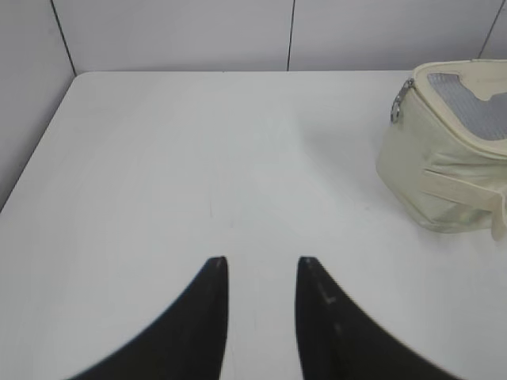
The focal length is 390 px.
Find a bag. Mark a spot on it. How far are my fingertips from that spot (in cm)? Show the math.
Where the fingertips would meet: pixel (262, 292), depth: about 12.0 cm
Bag: pixel (444, 167), depth: about 40.0 cm
Forward = object depth - fingertip depth = 40.0 - 12.0 = 28.0 cm
Right of the fingertips: about 19.2 cm
Down from the fingertips: about -4.5 cm
Straight-line distance = sqrt(forward^2 + right^2 + down^2) = sqrt(28.0^2 + 19.2^2 + (-4.5)^2) = 34.2 cm
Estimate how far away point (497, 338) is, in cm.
36.6
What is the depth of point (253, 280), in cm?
40.7
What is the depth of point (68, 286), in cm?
40.2
